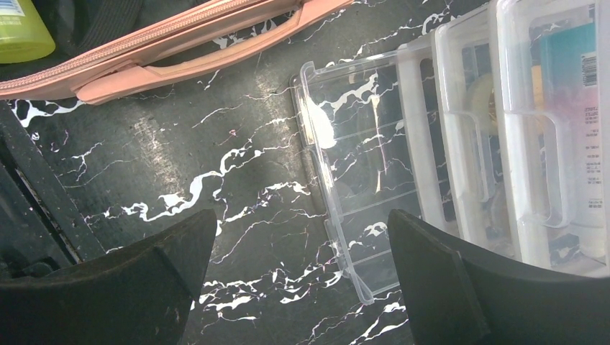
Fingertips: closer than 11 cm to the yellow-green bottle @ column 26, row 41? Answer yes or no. No.
